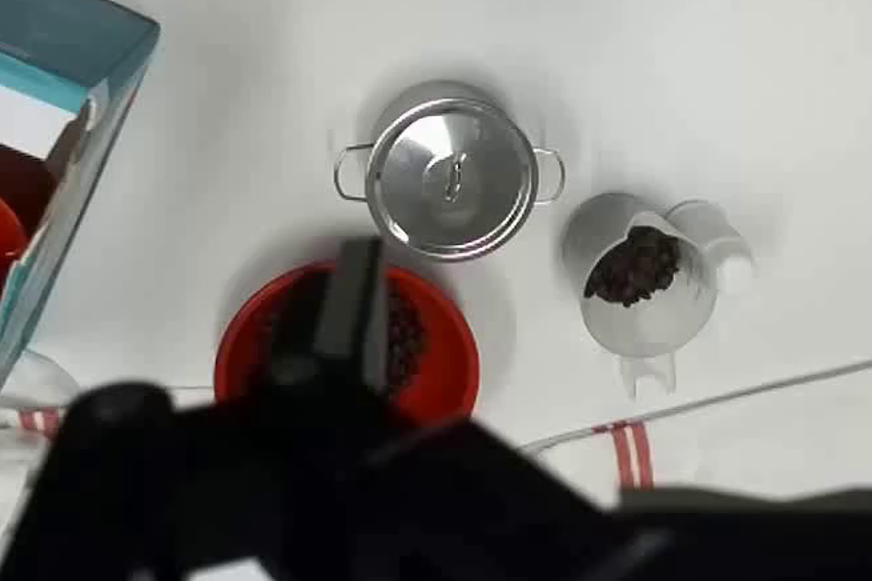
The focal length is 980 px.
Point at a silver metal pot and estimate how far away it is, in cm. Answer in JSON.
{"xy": [454, 159], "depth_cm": 57.0}
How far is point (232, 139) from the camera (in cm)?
60.0
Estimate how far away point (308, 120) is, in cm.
60.2
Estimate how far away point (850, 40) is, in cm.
62.9
